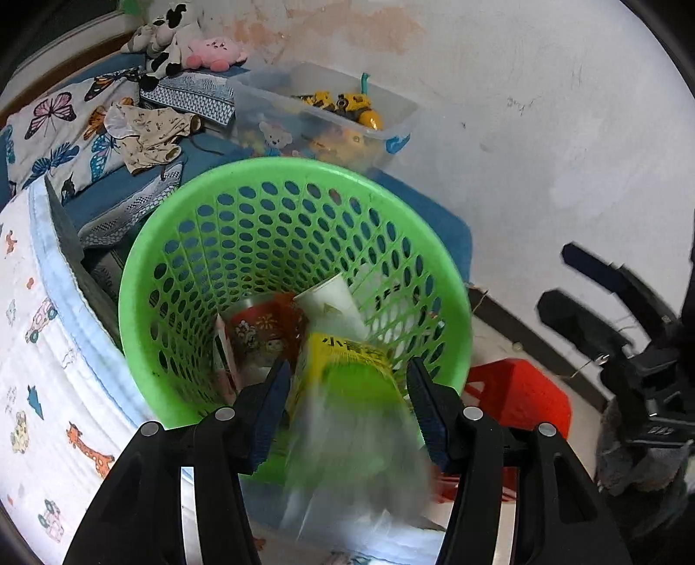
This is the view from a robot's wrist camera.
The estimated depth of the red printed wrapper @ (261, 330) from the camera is 31.9 cm.
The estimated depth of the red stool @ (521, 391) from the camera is 42.6 cm.
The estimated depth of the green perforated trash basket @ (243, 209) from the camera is 24.3 cm.
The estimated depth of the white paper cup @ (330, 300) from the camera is 29.3 cm.
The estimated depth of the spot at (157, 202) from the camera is 49.8 cm.
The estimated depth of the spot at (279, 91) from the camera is 62.6 cm.
